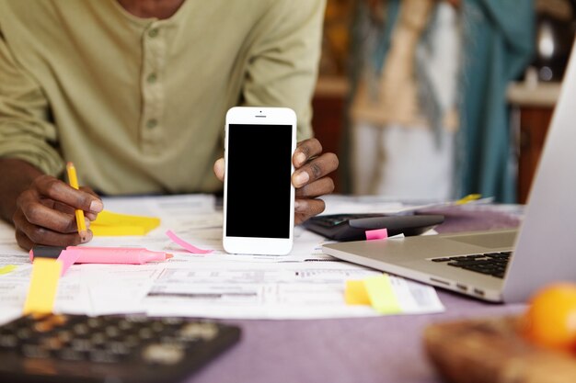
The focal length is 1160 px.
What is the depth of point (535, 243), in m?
0.88
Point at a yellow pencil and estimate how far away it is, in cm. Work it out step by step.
Pixel: (77, 211)
Endpoints: (70, 163), (84, 240)
Size in pixels = sqrt((84 - 70)^2 + (240 - 163)^2) = 78 px
Physical size: about 7.8 cm
Depth = focal length * physical size / size in pixels = 1160 * 7.8 / 78 = 116.0 cm
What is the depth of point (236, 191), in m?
1.13
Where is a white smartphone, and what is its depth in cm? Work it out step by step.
Pixel: (259, 180)
Endpoints: (257, 253), (260, 108)
Size in pixels = sqrt((260 - 257)^2 + (253 - 108)^2) = 145 px
Physical size: about 14.2 cm
Depth = focal length * physical size / size in pixels = 1160 * 14.2 / 145 = 113.6 cm
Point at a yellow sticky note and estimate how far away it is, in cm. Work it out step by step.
Pixel: (122, 224)
Endpoints: (90, 225), (159, 224)
Size in pixels = sqrt((159 - 90)^2 + (225 - 224)^2) = 69 px
Physical size: about 7.4 cm
Depth = focal length * physical size / size in pixels = 1160 * 7.4 / 69 = 124.4 cm
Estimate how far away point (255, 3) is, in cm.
145.1
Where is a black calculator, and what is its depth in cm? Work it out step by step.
Pixel: (371, 222)
Endpoints: (305, 226), (443, 220)
Size in pixels = sqrt((443 - 305)^2 + (226 - 220)^2) = 138 px
Physical size: about 14.1 cm
Depth = focal length * physical size / size in pixels = 1160 * 14.1 / 138 = 118.5 cm
